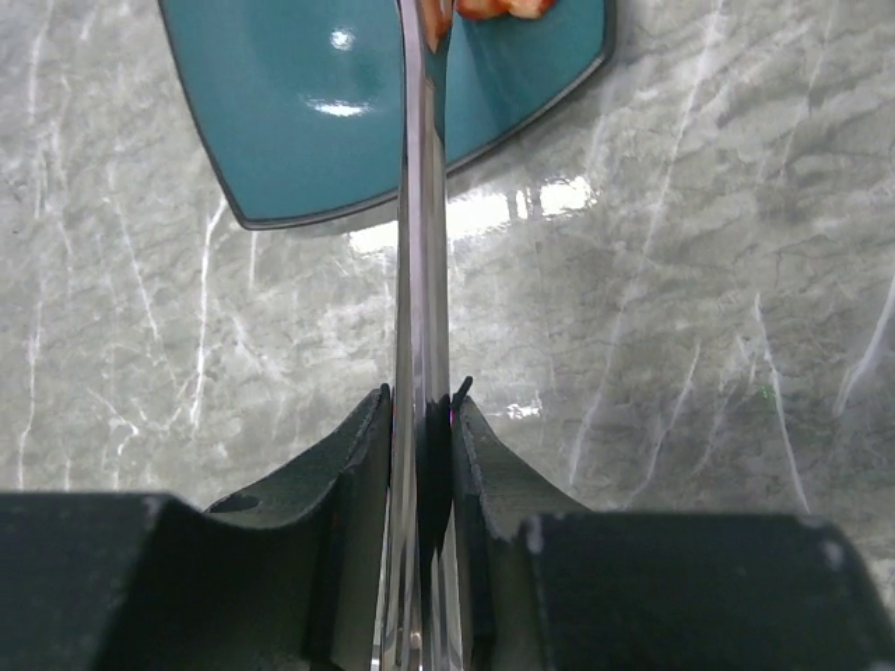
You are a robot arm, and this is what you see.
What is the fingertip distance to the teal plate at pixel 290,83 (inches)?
6.4 in
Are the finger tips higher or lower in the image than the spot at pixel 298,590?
higher
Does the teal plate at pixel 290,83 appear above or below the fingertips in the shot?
above
